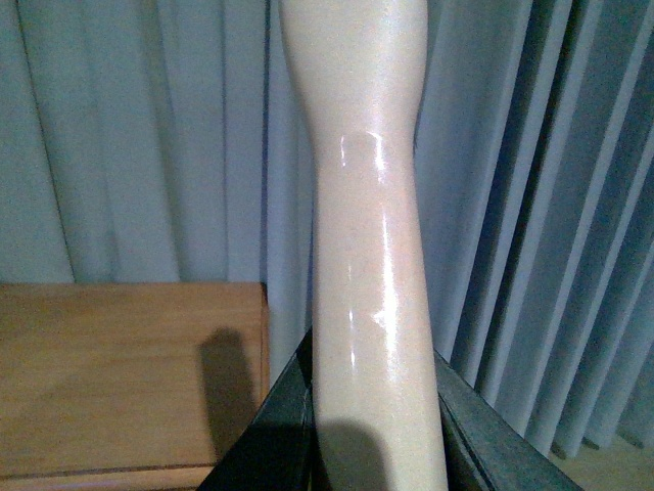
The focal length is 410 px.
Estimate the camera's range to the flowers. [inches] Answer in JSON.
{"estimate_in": null}

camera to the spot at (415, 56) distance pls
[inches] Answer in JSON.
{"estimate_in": 3.7}

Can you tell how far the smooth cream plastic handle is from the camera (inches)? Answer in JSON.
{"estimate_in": 3.1}

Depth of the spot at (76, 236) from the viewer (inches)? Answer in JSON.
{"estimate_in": 29.0}

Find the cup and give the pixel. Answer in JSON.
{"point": null}

